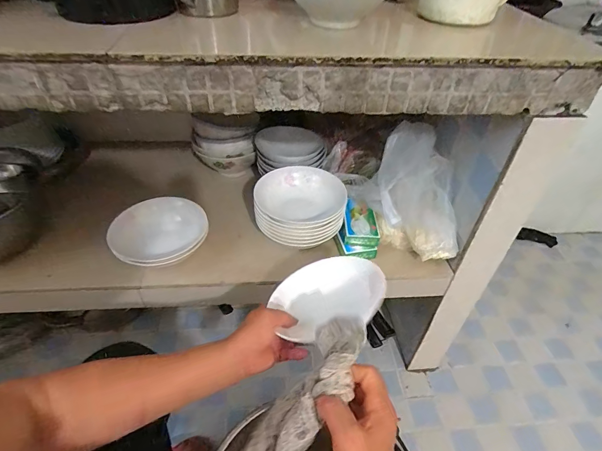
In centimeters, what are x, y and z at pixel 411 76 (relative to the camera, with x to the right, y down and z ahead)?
(13.4, -17.9, 42.4)

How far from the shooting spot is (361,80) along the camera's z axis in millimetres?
420

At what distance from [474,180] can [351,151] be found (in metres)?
0.271

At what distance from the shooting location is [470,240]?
0.611 m

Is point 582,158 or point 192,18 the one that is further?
point 582,158

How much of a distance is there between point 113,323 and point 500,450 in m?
0.988

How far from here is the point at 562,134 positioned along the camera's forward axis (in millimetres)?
484

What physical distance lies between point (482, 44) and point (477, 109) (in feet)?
0.603

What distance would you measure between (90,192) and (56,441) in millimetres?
621

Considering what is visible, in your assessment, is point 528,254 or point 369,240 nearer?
point 369,240

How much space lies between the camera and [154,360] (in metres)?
0.391

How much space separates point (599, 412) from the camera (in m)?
0.824

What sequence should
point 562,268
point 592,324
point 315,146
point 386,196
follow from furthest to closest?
1. point 562,268
2. point 592,324
3. point 315,146
4. point 386,196

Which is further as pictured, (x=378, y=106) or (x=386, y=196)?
(x=386, y=196)

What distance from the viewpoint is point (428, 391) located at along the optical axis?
857mm

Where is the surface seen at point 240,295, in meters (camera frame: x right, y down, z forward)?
(-0.115, 0.135, 0.652)

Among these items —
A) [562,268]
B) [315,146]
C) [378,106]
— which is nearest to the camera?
[378,106]

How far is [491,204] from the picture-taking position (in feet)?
1.801

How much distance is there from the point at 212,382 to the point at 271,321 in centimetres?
10.2

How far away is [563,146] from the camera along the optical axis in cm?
49.5

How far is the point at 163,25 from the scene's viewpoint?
477mm

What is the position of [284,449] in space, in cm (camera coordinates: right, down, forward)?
(-1.6, 22.1, 33.0)

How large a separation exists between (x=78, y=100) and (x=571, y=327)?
50.56 inches
